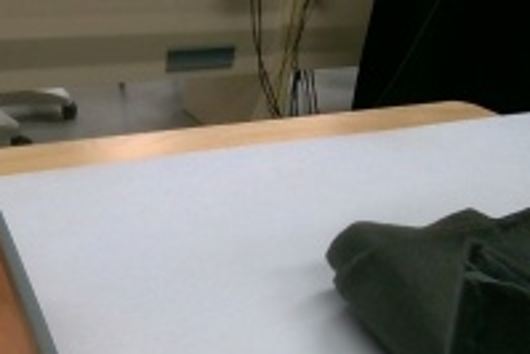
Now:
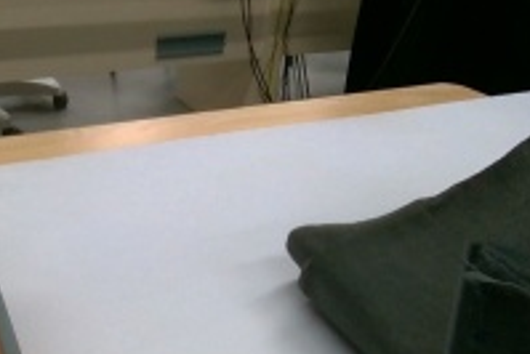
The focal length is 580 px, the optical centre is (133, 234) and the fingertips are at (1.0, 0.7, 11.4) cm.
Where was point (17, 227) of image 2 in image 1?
[37, 234]
